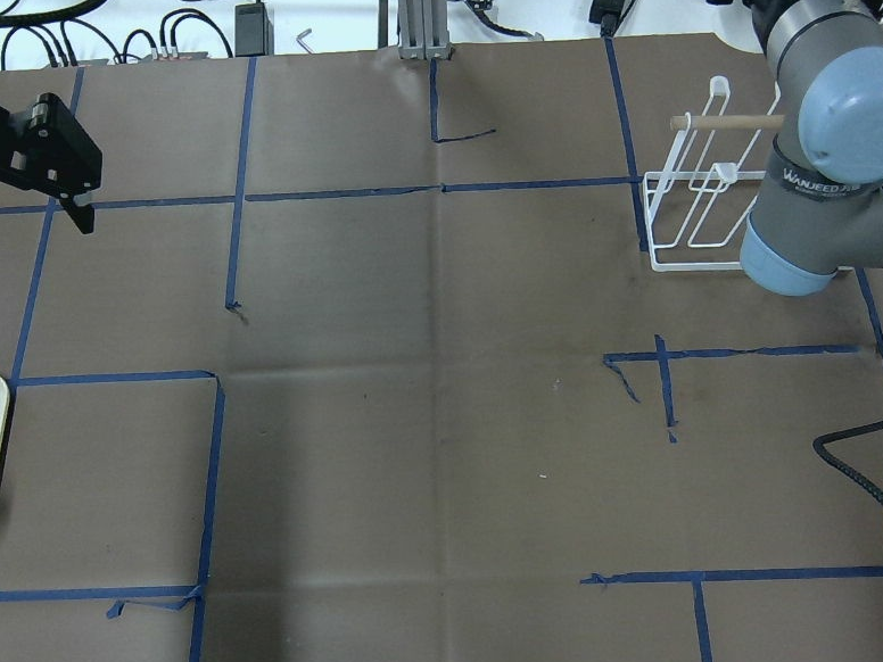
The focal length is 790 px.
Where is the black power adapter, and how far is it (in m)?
(254, 31), 1.205 m
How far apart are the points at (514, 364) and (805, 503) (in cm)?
32.5
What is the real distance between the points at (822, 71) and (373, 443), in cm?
52.7
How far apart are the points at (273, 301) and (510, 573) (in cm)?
41.3
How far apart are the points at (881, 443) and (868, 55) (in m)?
0.458
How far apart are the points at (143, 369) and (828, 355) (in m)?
0.760
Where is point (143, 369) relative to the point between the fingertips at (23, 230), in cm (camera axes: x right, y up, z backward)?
-3.6, -9.4, -34.6
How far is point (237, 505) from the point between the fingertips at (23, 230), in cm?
37.2
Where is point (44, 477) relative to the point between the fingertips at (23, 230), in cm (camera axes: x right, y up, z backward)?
-12.7, -21.1, -30.1
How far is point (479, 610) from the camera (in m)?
0.773
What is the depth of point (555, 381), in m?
0.868
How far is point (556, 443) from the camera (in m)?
0.838
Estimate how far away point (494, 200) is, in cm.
97.4
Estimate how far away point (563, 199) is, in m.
0.962
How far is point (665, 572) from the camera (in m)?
0.777
